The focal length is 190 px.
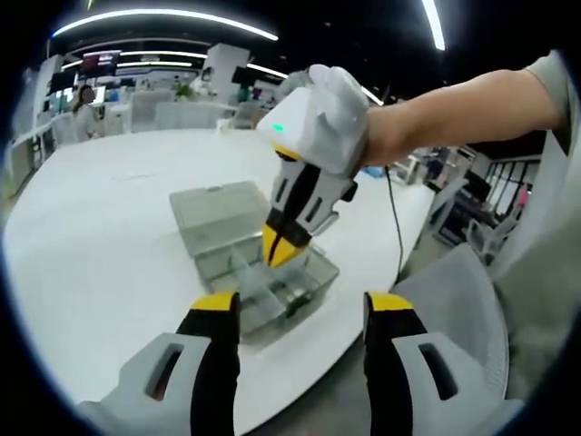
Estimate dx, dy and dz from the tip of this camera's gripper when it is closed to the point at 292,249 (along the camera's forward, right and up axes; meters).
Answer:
(0.070, -0.004, 0.012)

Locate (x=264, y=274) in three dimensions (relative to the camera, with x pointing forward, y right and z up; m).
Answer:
(0.278, -0.052, -0.096)

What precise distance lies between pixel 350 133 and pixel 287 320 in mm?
225

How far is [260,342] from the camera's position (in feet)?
0.610

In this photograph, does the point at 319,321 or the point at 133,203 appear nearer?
the point at 319,321

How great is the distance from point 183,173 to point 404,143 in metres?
0.527

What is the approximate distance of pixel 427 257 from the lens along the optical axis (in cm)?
178.9

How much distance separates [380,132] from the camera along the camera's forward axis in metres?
0.169

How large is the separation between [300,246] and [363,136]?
12.2 cm

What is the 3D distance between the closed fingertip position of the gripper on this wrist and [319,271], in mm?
165

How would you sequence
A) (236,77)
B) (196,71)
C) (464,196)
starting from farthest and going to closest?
(196,71), (236,77), (464,196)

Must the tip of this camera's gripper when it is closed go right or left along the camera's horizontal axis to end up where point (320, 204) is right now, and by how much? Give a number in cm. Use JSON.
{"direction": "right", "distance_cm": 2.3}

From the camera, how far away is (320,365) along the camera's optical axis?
0.575 feet

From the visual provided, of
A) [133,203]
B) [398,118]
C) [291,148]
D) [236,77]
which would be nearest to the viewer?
[291,148]

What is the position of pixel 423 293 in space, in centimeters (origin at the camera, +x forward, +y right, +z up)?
(24.7, 20.4, -13.5)

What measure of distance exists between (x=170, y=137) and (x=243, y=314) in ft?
2.967

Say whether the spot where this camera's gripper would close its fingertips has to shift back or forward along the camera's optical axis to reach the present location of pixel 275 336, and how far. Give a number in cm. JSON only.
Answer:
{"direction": "forward", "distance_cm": 7.4}

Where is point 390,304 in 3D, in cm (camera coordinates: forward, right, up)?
(8.8, 5.0, -5.1)

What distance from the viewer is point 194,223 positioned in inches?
10.07

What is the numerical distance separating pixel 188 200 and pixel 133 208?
0.167m

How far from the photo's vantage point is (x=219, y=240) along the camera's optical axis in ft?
0.850

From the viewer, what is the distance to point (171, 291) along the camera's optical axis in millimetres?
199

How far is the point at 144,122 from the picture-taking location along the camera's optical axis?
1.126m

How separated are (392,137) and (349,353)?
0.270 m

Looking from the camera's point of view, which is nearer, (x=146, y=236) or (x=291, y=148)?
(x=291, y=148)

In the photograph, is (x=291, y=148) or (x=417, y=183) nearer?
(x=291, y=148)

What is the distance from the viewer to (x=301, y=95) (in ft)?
0.395
